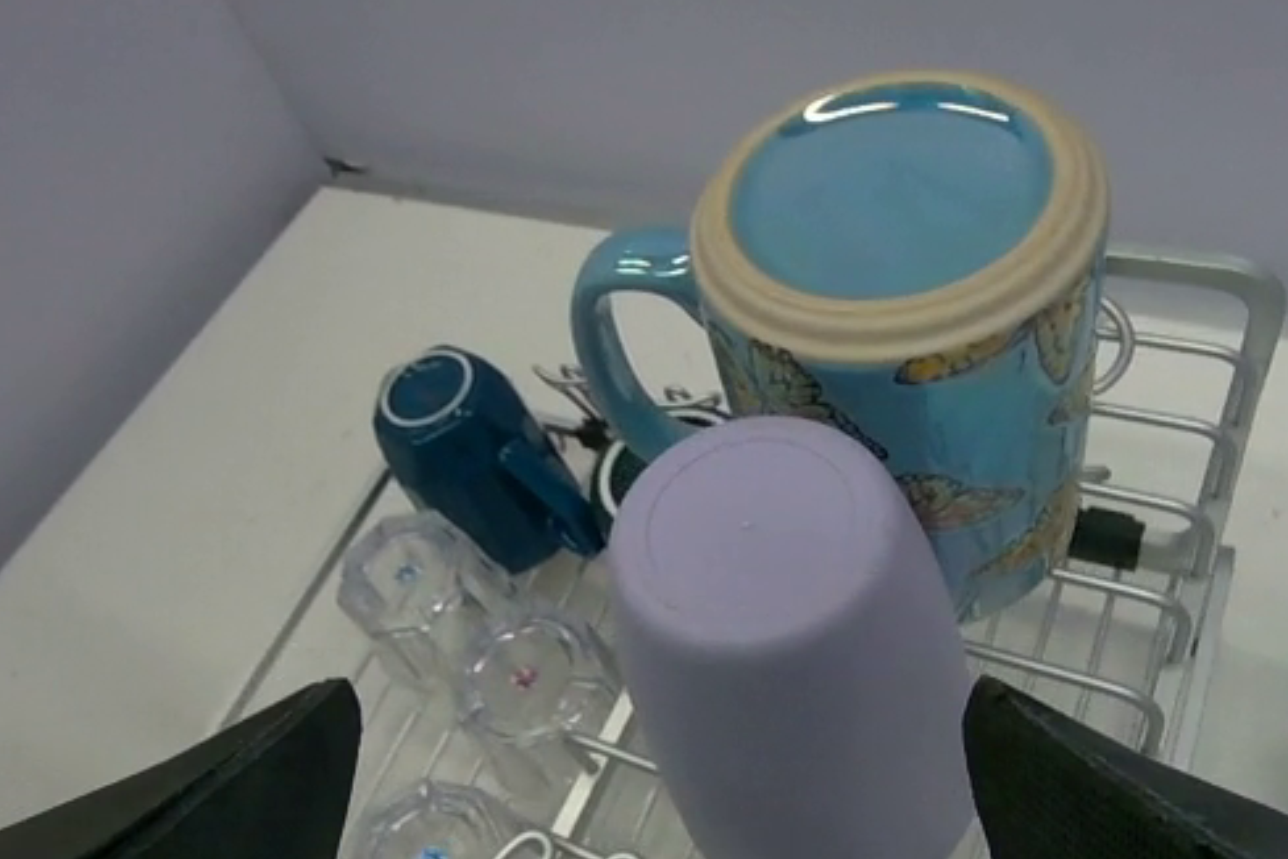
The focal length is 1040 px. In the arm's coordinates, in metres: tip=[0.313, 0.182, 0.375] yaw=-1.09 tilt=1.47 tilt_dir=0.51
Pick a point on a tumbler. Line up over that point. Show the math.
Tumbler: pixel (788, 652)
Spot straight below the gripper: (755, 847)
Offset right in the picture ≈ 0.018 m
Offset up in the picture ≈ 0.012 m
Picture right, in the arm's axes = (cos(yaw), sin(yaw)) = (cos(-1.09), sin(-1.09)) = (0.462, -0.887)
Picture up, in the arm's axes = (-sin(yaw), cos(yaw)) = (0.887, 0.462)
Move = offset right * picture right + offset up * picture up = 0.018 * (0.462, -0.887) + 0.012 * (0.887, 0.462) = (0.019, -0.010) m
New position = tip + move = (0.313, 0.182) + (0.019, -0.010) = (0.332, 0.172) m
Distance to move = sqrt(0.019^2 + (-0.010)^2) = 0.021 m
Already lined up (within 0.02 m)? 0.021 >= 0.02, so no
